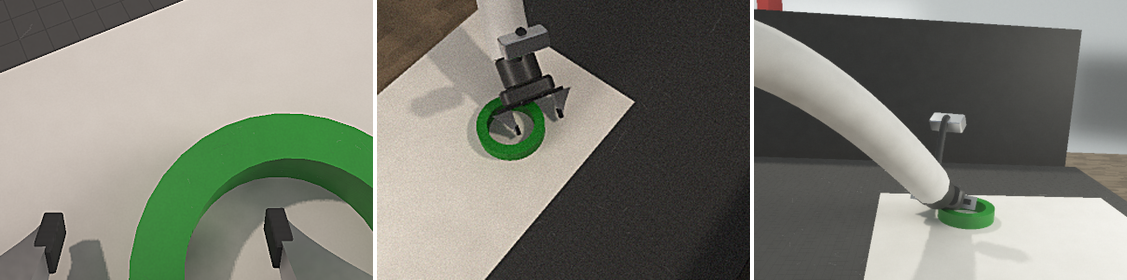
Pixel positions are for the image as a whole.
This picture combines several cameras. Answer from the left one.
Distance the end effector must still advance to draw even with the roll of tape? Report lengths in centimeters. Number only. 0.9
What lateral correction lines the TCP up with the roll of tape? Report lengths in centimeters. right by 5.1
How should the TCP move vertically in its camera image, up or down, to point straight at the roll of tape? up
